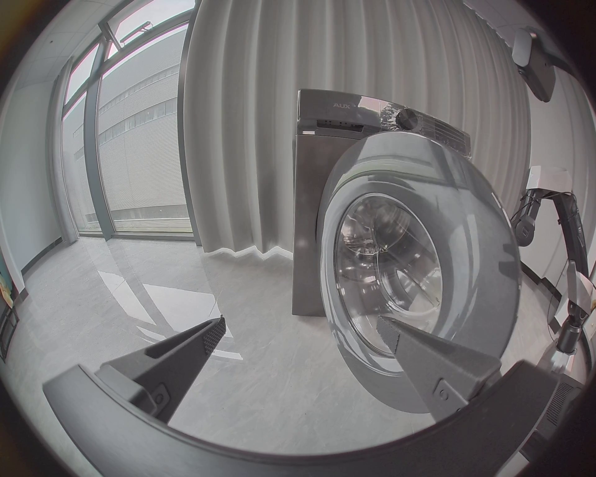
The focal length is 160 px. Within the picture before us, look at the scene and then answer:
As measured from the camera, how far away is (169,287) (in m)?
0.801

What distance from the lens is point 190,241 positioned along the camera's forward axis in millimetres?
1296

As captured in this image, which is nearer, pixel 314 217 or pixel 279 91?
pixel 314 217

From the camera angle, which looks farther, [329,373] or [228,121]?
[228,121]

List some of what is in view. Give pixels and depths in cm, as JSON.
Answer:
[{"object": "white pleated curtain", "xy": [249, 124], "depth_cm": 77.0}]

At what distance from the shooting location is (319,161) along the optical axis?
402 millimetres

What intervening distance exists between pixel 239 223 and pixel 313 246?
70.3cm

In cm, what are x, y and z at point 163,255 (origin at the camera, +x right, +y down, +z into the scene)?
(-109.7, 13.6, 108.4)

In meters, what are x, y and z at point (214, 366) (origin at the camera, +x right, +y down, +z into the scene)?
(-0.313, 0.483, 0.467)

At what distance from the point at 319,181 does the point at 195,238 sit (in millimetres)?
1181

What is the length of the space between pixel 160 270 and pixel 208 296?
1.667 ft

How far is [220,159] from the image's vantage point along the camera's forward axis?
2.757 feet

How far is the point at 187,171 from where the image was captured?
0.831 meters

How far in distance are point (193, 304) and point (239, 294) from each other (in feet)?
0.823

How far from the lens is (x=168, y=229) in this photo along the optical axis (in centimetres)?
133.8

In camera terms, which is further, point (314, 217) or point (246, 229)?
point (246, 229)

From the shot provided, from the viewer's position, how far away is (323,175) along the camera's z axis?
0.421 m

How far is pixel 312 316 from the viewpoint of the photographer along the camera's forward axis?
0.710m
